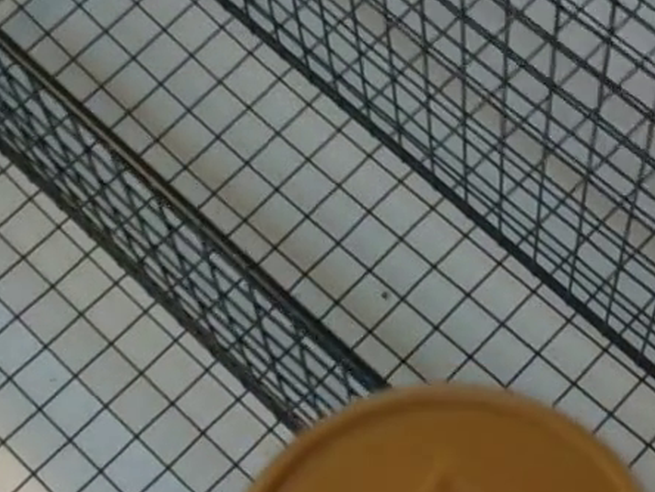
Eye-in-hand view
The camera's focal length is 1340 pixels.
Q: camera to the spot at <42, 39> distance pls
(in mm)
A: roughly 483 millimeters
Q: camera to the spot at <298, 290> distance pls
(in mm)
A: roughly 429 millimeters
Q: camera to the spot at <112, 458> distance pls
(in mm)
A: roughly 415 millimeters
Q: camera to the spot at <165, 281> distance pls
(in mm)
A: roughly 428 millimeters
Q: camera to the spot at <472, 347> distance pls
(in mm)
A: roughly 410 millimeters
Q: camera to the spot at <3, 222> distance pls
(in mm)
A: roughly 458 millimeters
